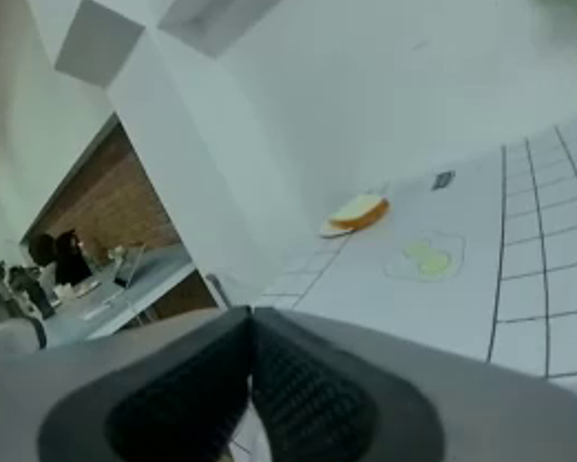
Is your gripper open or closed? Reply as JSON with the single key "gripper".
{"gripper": "closed"}
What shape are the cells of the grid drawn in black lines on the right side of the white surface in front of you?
Roughly rectangular
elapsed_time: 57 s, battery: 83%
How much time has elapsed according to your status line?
The elapsed time is 57 seconds.
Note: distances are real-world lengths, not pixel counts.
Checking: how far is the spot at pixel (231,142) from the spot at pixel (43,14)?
Approx. 865 millimeters.
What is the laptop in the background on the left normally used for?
It is normally used for computing tasks such as writing, browsing and programming.
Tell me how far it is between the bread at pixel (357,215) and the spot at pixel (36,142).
Approx. 2489 millimeters.
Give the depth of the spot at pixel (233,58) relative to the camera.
Approx. 928 millimeters.
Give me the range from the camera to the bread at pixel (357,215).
Approx. 708 millimeters.
